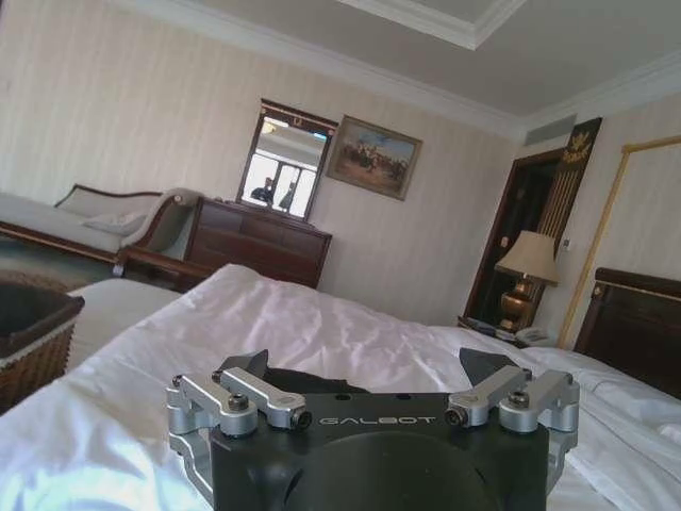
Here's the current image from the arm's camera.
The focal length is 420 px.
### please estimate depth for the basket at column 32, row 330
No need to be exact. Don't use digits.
seventy-two centimetres

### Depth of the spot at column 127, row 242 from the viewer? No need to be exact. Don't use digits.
three hundred nineteen centimetres

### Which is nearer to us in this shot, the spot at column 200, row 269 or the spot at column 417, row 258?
the spot at column 200, row 269

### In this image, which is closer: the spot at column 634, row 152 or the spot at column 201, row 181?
the spot at column 634, row 152

